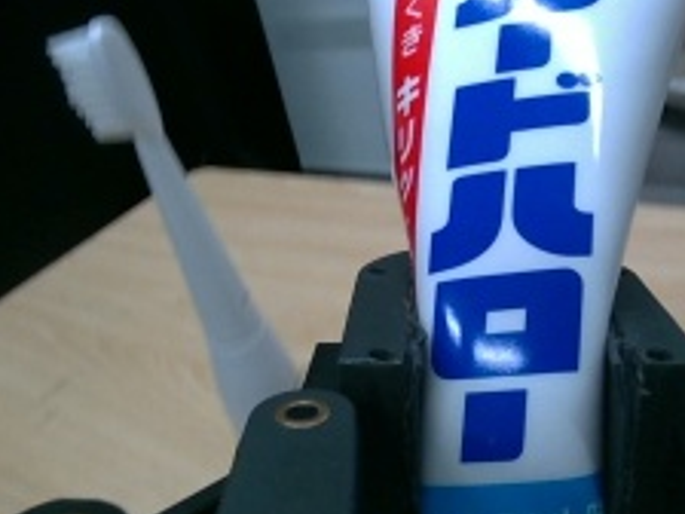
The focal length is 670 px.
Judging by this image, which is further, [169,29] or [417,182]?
[169,29]

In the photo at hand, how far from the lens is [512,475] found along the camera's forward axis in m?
0.08

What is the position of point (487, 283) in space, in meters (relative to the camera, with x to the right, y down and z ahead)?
(0.018, 0.003, 0.082)

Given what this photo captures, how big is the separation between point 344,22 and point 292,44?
0.17m

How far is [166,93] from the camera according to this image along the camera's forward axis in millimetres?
1552

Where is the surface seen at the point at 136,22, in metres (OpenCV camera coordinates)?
(-0.426, -0.492, 1.473)

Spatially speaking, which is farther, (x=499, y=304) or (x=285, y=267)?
(x=285, y=267)

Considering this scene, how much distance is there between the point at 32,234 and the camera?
1.38 m

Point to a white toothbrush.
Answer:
(188,252)

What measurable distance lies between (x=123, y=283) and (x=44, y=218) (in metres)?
0.95

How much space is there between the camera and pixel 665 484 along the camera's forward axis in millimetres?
73

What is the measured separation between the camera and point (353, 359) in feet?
0.25

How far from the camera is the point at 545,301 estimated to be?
80mm

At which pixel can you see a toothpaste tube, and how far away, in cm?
[521, 206], 8.2 cm

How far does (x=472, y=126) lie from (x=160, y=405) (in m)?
0.36

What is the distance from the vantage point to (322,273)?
0.48m

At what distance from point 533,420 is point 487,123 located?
0.04 meters

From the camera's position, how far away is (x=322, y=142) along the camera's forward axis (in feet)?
5.93

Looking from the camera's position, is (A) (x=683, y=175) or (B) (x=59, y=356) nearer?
(B) (x=59, y=356)
